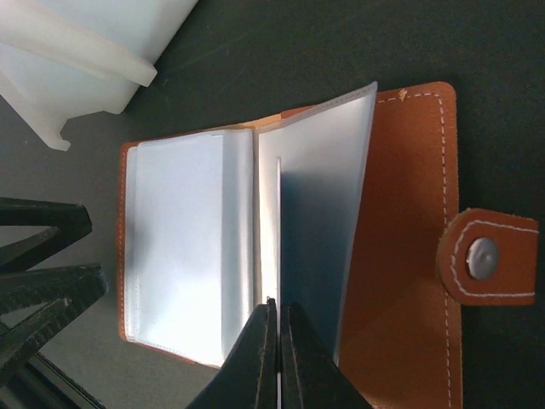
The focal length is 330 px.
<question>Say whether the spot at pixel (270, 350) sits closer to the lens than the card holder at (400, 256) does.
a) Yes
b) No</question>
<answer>a</answer>
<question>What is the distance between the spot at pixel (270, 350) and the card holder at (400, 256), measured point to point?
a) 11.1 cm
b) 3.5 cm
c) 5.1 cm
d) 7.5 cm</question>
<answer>c</answer>
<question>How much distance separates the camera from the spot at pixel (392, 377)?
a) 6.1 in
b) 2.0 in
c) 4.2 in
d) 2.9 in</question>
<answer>c</answer>
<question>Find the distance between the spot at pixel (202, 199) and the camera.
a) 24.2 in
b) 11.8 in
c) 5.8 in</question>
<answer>c</answer>
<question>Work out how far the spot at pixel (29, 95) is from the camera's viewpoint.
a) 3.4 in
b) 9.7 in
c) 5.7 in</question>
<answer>c</answer>
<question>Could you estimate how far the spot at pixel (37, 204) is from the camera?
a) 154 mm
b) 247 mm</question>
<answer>a</answer>
